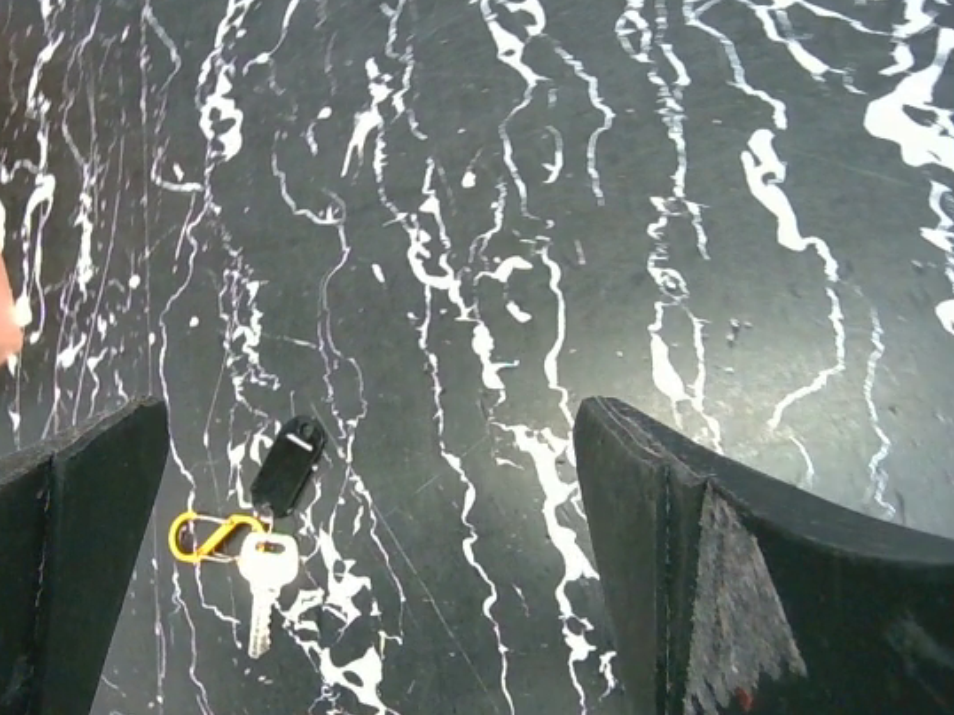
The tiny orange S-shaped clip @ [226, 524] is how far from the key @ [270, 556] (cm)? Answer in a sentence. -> The real-world distance between the key @ [270, 556] and the tiny orange S-shaped clip @ [226, 524] is approximately 2.5 centimeters.
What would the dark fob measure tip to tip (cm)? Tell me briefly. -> At its longest, the dark fob measures roughly 4.6 centimeters.
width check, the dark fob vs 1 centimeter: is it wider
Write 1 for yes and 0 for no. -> 1
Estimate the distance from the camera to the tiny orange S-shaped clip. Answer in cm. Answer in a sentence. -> From the lens, the tiny orange S-shaped clip is about 31.7 centimeters away.
